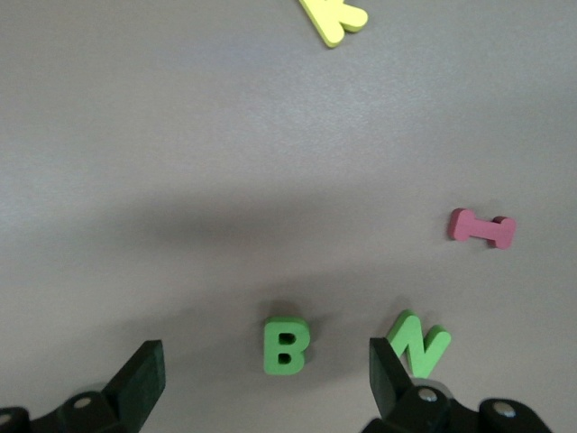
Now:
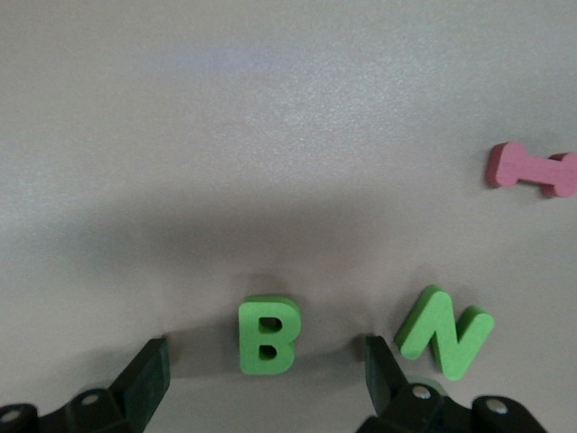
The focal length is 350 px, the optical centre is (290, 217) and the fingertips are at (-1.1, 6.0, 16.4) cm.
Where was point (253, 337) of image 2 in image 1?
[274, 347]
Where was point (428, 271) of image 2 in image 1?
[404, 300]
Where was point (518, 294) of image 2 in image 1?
[470, 317]
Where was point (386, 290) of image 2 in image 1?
[373, 312]
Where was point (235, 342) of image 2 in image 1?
[260, 350]
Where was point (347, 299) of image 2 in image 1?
[344, 318]
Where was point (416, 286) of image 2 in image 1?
[395, 310]
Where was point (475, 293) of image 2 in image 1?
[439, 316]
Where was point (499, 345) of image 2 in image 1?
[455, 355]
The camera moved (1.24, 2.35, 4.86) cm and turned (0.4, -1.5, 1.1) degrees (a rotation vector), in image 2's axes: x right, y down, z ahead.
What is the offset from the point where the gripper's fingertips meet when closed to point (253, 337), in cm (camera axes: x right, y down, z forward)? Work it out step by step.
Match in image 1: (274, 347)
Lens distortion: small
Corrected for the turn = (274, 347) rotated by (-0.4, 1.5, -1.1) degrees = (286, 350)
Disparity in x = 286 − 253 = 33 px
Pixels from centre = 286 − 290 = -4 px
Depth = (focal length × move right − pixels from centre × move ahead) ÷ disparity = (350 × 1.24 − (-4) × 4.86) ÷ 33 = (434 − (-19.44)) ÷ 33 = 453.44 ÷ 33 = 13.7 cm
Right of the camera = (x − centre x) × depth ÷ focal length = (253 − 290) × 13.7 ÷ 350 = -1.4 cm
Down from the camera = (y − centre y) × depth ÷ focal length = (337 − 217) × 13.7 ÷ 350 = 4.7 cm
Offset = (right, down, depth) − fingertips = (-1.4, 4.7, 13.7) − (-1.1, 6.0, 16.4) = (-0.3, -1.3, -2.7) cm
Between the fingers? maybe
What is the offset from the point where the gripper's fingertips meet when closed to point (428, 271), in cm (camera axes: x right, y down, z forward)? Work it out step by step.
Match in image 1: (404, 300)
Lens distortion: small
Corrected for the turn = (404, 300) rotated by (-0.4, 1.5, -1.1) degrees = (416, 301)
Disparity in y = 301 − 271 = 30 px
Pixels from centre = 301 − 217 = 84 px
Depth = (focal length × move down − pixels from centre × move ahead) ÷ disparity = (350 × 2.35 − 84 × 4.86) ÷ 30 = (822.5 − 408.24) ÷ 30 = 414.26 ÷ 30 = 13.8 cm
Right of the camera = (x − centre x) × depth ÷ focal length = (428 − 290) × 13.8 ÷ 350 = 5.4 cm
Down from the camera = (y − centre y) × depth ÷ focal length = (271 − 217) × 13.8 ÷ 350 = 2.1 cm
Offset = (right, down, depth) − fingertips = (5.4, 2.1, 13.8) − (-1.1, 6.0, 16.4) = (6.5, -3.9, -2.6) cm
Between the fingers? no
